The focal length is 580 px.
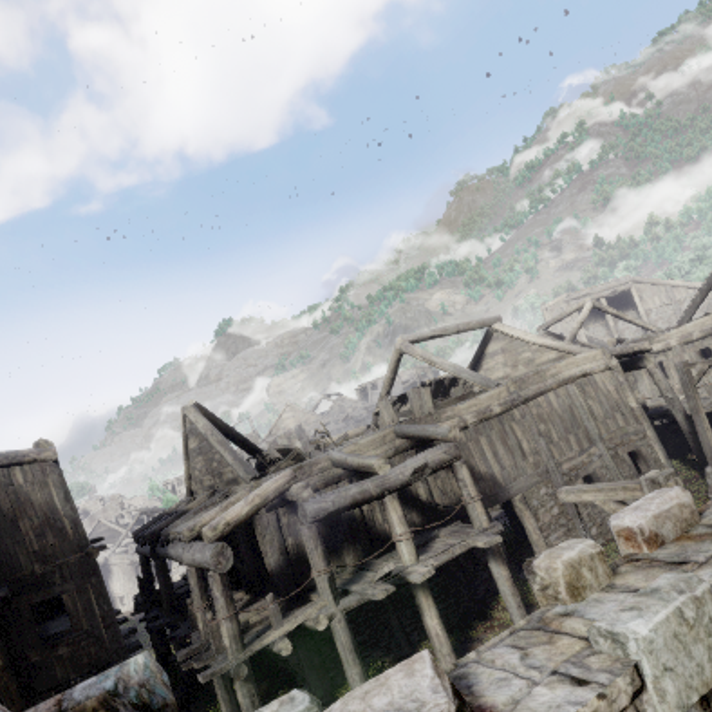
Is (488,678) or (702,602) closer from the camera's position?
(488,678)

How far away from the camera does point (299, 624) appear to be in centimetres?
1213

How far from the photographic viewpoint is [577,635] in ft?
9.29

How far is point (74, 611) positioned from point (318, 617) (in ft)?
19.4

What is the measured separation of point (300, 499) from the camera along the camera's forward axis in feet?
42.6

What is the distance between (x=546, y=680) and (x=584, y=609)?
69cm

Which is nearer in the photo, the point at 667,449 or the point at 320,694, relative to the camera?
the point at 320,694

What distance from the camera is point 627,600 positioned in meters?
2.81

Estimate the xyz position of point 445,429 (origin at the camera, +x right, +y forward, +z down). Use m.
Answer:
(2.24, 15.35, 2.02)

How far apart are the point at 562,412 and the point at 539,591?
1806cm

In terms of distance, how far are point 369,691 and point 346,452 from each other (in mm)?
14208

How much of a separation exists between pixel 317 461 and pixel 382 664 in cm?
531

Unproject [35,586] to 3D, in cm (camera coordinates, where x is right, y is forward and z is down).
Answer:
(-757, 1248, 547)

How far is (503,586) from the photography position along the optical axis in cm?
1462

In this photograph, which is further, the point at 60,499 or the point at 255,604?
the point at 255,604

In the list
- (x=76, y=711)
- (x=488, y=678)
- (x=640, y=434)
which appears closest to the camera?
(x=76, y=711)

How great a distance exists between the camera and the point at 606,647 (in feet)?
8.54

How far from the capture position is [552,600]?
3.25 meters

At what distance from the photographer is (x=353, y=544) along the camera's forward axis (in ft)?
50.9

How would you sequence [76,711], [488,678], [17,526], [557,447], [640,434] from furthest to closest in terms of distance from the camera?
[640,434], [557,447], [17,526], [488,678], [76,711]

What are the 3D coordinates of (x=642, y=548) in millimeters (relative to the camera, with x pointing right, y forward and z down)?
(1723, 3670, 1205)

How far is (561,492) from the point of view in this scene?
832 centimetres

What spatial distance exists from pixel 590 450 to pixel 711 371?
968 centimetres
